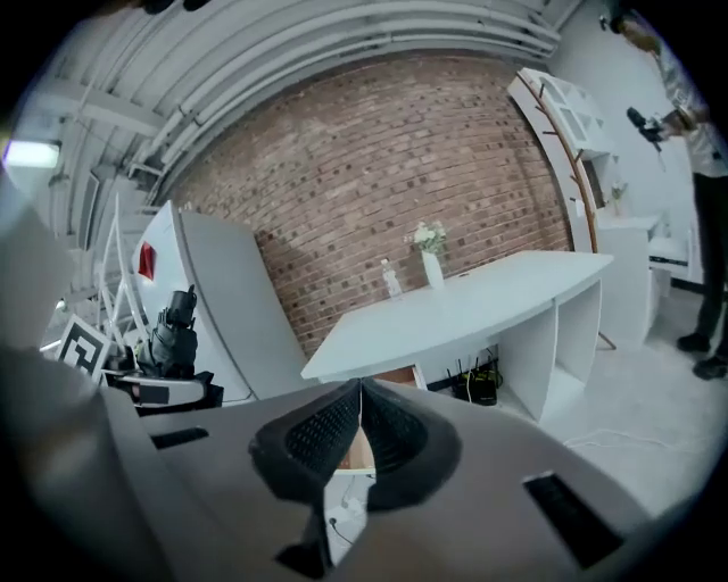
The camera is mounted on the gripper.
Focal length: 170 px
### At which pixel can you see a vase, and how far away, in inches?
432,267, 30.7 inches

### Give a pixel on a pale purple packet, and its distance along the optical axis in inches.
no pale purple packet in this image

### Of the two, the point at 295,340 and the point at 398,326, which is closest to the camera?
the point at 398,326

